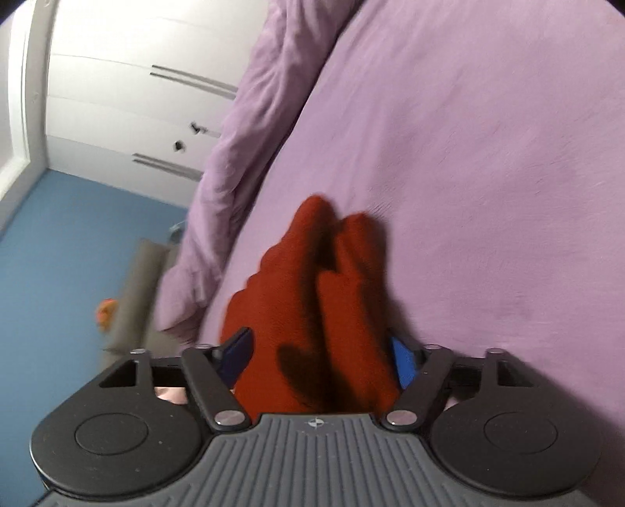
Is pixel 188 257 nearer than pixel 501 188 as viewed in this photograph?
No

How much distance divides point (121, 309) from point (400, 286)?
185.5 centimetres

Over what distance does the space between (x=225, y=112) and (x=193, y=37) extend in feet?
2.08

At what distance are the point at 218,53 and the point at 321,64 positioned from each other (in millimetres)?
1510

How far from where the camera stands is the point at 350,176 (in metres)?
0.21

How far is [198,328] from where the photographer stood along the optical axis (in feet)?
4.18

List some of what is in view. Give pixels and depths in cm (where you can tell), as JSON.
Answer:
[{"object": "blue wall", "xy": [59, 253]}, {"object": "sweater", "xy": [313, 296], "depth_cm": 14.5}]

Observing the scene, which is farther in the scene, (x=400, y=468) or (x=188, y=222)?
(x=188, y=222)

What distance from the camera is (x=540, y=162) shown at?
0.07m

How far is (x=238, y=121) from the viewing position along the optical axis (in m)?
0.58

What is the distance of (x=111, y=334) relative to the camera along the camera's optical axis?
138.0 centimetres

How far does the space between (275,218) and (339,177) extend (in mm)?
212

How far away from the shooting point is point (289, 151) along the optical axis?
480mm

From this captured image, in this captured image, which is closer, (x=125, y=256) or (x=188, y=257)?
(x=188, y=257)

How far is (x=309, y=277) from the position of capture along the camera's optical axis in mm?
152

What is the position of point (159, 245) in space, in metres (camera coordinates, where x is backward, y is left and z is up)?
(-1.936, 1.159, 0.144)

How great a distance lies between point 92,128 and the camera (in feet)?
5.46

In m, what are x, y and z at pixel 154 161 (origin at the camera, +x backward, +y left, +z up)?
(-2.057, 1.343, 0.862)
